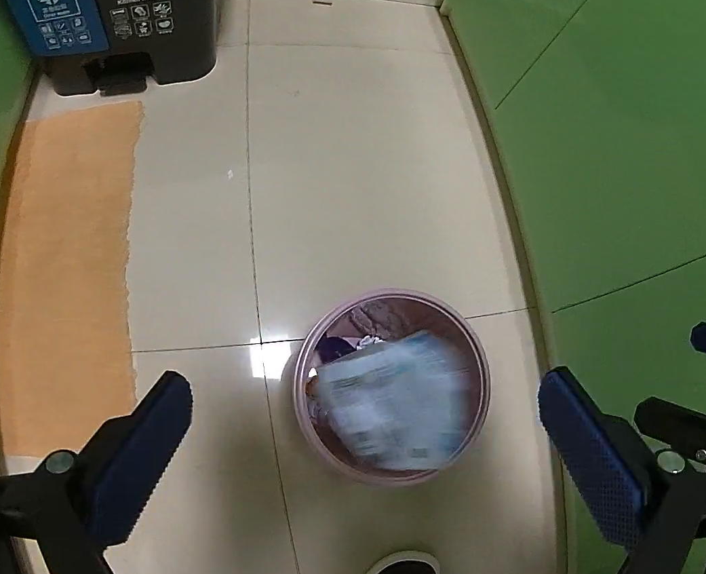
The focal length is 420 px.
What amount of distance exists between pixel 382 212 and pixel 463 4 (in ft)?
1.74

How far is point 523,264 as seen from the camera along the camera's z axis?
0.73 m

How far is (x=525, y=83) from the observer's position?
0.62m

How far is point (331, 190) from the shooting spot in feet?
2.25

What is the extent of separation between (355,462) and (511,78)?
2.207ft

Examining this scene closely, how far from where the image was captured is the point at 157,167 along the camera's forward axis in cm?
63.0

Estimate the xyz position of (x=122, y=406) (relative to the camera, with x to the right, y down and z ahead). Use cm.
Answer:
(-34.3, 18.4, 53.7)

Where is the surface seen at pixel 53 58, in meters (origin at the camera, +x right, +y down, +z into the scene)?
(-0.546, -0.397, 0.521)

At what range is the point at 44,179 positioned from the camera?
1.893 feet

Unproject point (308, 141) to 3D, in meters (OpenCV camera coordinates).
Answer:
(-0.080, -0.255, 0.699)

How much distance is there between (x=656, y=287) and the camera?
0.42 m

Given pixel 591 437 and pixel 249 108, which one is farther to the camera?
pixel 249 108

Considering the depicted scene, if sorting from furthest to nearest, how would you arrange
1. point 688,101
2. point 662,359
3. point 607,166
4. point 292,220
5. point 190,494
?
point 292,220 → point 190,494 → point 607,166 → point 662,359 → point 688,101

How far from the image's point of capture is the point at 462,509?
60.2 centimetres

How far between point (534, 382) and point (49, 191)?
92.1 cm

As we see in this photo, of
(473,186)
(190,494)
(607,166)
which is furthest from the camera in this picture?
(473,186)

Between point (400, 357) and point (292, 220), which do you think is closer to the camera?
point (400, 357)

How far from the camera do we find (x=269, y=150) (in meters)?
0.68

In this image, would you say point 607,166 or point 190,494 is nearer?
point 607,166

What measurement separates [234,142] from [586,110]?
1.874 feet

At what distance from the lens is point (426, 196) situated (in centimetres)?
72.1

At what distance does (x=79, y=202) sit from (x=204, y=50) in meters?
0.35

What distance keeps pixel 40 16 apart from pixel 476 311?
35.13 inches
